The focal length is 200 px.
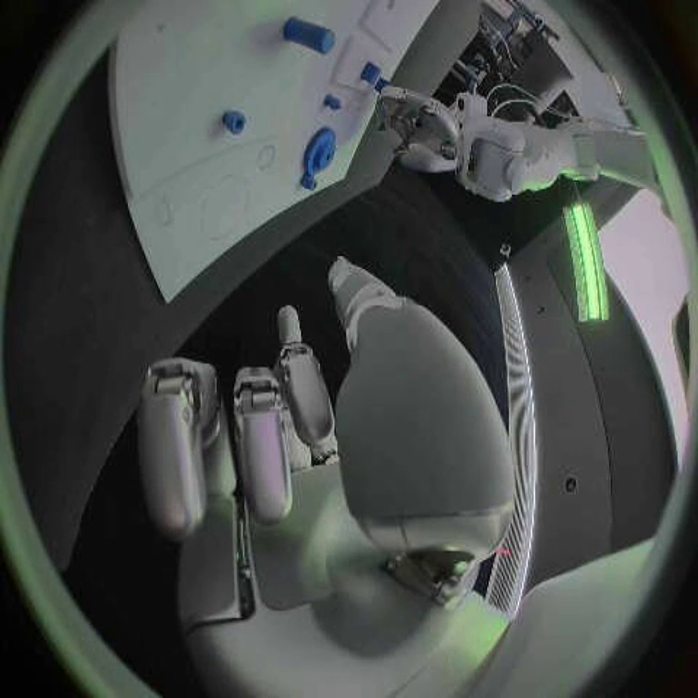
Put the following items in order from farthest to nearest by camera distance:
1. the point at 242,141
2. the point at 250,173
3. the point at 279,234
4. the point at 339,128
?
the point at 279,234 → the point at 339,128 → the point at 250,173 → the point at 242,141

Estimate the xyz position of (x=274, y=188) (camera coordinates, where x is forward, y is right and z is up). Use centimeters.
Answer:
(21.5, -9.0, 16.7)

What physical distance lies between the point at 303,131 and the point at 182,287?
203 mm

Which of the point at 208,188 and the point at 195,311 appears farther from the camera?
the point at 195,311

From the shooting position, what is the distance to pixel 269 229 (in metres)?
0.29

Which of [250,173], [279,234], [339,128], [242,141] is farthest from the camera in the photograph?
[279,234]

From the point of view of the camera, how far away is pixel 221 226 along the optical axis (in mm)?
178

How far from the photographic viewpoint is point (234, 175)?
0.480ft

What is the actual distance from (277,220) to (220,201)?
14.4 centimetres

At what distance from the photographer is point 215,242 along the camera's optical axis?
185 mm

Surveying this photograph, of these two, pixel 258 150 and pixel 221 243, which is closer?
pixel 258 150

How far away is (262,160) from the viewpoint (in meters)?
0.16

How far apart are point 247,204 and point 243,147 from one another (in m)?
0.07

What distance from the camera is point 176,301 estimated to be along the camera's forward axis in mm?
188

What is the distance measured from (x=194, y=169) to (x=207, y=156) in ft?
0.04

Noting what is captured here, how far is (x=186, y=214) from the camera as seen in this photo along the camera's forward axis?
4.92 inches

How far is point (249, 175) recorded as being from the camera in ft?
0.53

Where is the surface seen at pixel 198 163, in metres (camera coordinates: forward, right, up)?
(0.103, -0.114, 0.116)

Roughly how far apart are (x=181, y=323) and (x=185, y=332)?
0.070 ft

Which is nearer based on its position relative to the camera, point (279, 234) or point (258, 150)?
point (258, 150)

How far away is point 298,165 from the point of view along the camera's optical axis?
8.68 inches

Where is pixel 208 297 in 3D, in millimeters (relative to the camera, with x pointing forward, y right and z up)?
(245, -198, 59)

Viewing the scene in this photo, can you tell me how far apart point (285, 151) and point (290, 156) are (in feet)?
0.04
